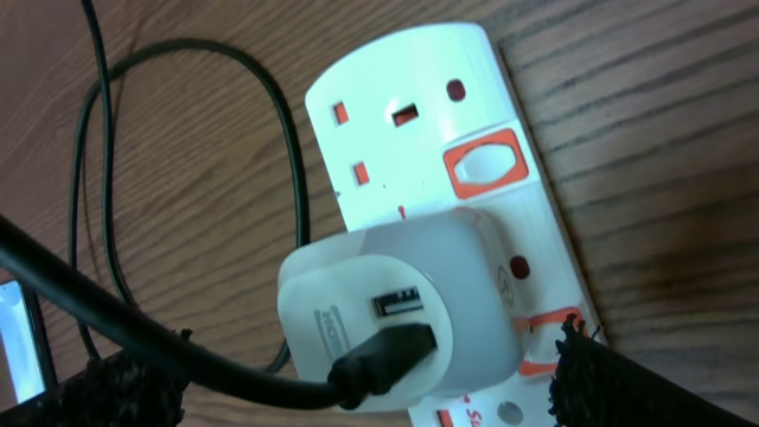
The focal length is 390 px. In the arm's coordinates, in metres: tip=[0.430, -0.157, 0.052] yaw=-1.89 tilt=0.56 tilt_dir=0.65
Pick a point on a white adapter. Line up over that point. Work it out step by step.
White adapter: pixel (409, 272)
Spot straight below the gripper: (376, 351)
Offset right in the picture ≈ 0.009 m
Offset up in the picture ≈ 0.022 m
Picture right, in the arm's axes = (cos(yaw), sin(yaw)) = (cos(-1.89), sin(-1.89)) = (-0.314, -0.949)
Picture up, in the arm's axes = (-sin(yaw), cos(yaw)) = (0.949, -0.314)
Move = offset right × picture right + offset up × picture up = 0.009 × (-0.314, -0.949) + 0.022 × (0.949, -0.314) = (0.018, -0.015) m
New position = tip + move = (0.430, -0.157) + (0.018, -0.015) = (0.448, -0.172) m
Distance to move = √(0.018² + (-0.015)²) = 0.023 m
Lined up before moving (within 0.02 m)? 0.023 ≥ 0.02, so no
